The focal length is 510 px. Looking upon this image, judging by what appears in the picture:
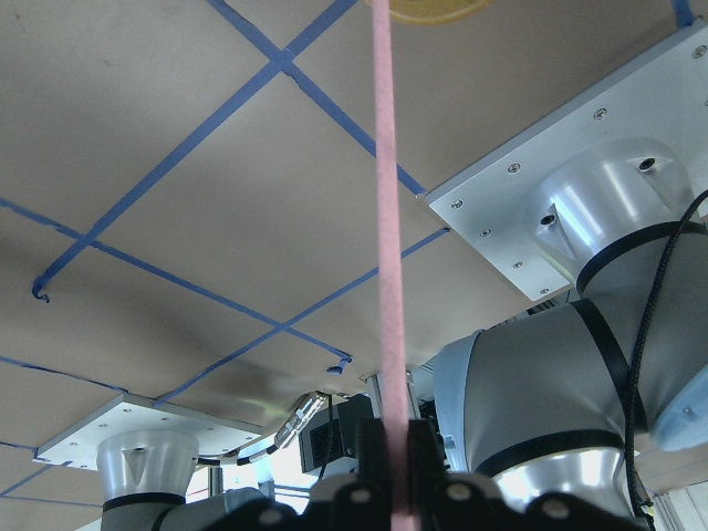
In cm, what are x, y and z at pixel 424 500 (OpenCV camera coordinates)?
(1.5, 5.3, 11.6)

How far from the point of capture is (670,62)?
398 millimetres

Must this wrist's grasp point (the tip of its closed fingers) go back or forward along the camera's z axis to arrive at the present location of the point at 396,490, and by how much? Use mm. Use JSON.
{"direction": "back", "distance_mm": 25}

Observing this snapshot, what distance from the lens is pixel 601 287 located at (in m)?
0.430

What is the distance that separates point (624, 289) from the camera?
1.350ft

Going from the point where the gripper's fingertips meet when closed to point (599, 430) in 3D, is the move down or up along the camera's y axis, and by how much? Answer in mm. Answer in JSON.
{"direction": "down", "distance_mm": 61}

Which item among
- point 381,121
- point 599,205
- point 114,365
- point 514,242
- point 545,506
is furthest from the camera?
point 114,365

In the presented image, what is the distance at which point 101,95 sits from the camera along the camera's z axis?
35.1cm

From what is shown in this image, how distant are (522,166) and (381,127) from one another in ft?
1.120

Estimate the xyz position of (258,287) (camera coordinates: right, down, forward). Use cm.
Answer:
(-10.5, 2.3, 55.3)

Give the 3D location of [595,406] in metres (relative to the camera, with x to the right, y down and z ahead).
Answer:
(0.173, 0.102, 0.371)

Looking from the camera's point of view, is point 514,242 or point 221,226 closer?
point 221,226

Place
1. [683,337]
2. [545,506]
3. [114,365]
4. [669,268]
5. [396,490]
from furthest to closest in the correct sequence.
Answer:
[114,365] > [669,268] > [683,337] > [396,490] > [545,506]

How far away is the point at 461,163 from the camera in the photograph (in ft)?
1.511

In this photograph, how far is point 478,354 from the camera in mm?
435

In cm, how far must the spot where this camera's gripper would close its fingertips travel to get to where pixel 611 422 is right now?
27.6

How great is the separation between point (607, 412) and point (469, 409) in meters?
0.098

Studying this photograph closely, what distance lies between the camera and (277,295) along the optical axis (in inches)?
22.50

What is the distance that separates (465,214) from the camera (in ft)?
1.642

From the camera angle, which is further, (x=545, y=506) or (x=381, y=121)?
(x=381, y=121)

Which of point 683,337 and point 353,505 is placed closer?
point 353,505

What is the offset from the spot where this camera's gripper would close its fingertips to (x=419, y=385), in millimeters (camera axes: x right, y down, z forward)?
(86, 128, 635)

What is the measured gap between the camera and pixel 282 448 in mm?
832

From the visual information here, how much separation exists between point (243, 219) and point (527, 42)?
27.4 cm

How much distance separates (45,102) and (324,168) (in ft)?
0.678

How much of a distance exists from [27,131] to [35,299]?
0.693 feet

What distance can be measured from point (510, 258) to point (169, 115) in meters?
0.382
